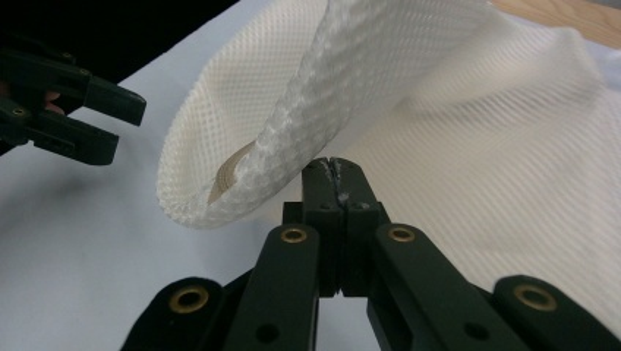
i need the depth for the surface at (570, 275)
approximately 16.3 centimeters
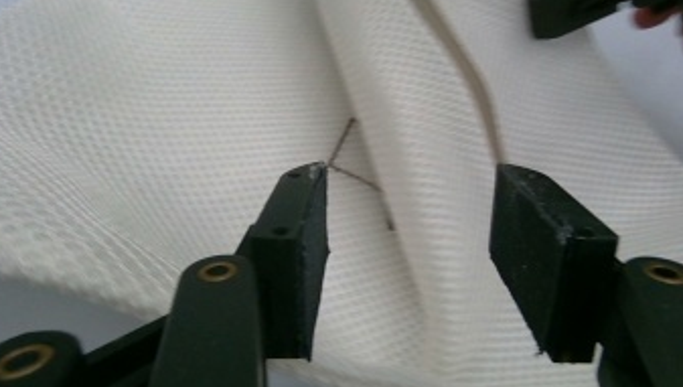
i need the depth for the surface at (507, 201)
approximately 9.7 centimeters
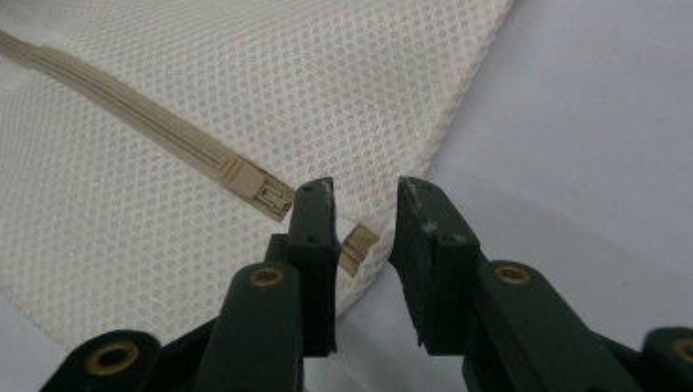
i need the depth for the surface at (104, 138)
approximately 15.3 centimeters
